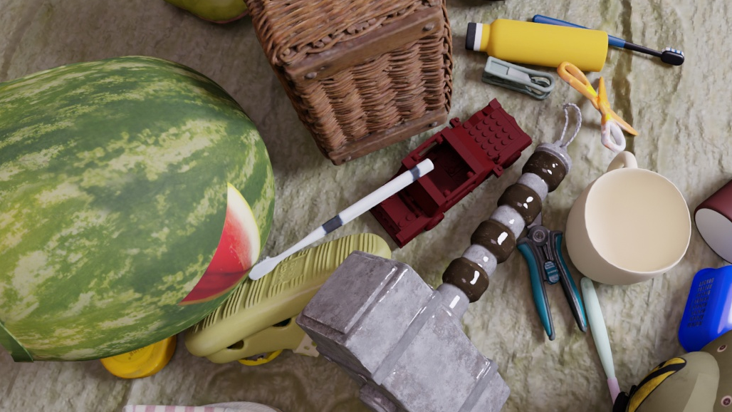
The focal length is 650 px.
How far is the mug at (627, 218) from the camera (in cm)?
60.2
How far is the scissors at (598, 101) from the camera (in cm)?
64.5
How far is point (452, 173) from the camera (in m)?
0.60
